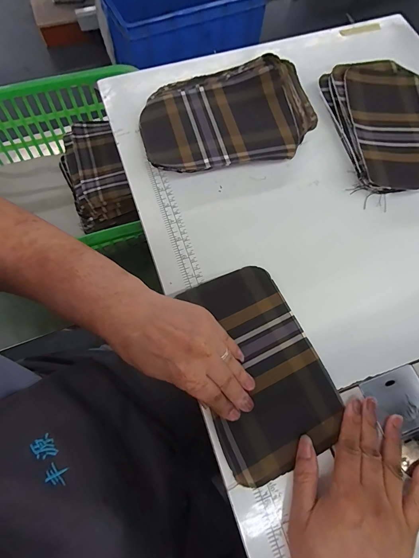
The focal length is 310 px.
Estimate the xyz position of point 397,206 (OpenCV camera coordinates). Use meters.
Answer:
(0.241, -0.093, 0.400)

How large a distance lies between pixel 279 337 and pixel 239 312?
50 mm

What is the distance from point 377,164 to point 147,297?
12.92 inches

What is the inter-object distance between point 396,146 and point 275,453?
0.400m

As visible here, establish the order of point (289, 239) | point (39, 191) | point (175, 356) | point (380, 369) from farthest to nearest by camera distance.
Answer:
point (39, 191) > point (289, 239) > point (380, 369) > point (175, 356)

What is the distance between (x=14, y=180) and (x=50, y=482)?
67.2 cm

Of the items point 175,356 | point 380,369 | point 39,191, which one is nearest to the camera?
point 175,356

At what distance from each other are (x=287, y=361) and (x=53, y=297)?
0.234 m

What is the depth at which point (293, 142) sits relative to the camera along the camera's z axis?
0.409 meters

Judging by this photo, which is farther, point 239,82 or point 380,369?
point 239,82

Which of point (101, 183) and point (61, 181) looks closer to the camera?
point (101, 183)

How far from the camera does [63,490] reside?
22.5cm

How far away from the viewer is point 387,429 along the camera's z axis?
301 mm

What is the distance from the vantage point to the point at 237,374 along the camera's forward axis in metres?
0.304

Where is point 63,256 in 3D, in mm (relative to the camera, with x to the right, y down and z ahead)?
(-127, -20, 271)

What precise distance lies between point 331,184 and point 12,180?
2.185ft

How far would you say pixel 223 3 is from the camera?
116.3 centimetres

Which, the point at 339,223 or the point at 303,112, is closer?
the point at 339,223

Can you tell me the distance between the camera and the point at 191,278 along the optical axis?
0.359 meters

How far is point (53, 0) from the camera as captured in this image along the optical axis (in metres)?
1.562

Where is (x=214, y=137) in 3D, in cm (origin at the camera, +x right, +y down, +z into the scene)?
(0.6, -18.3, 40.3)

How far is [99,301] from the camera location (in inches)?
10.26

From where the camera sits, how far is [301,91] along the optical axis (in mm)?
459
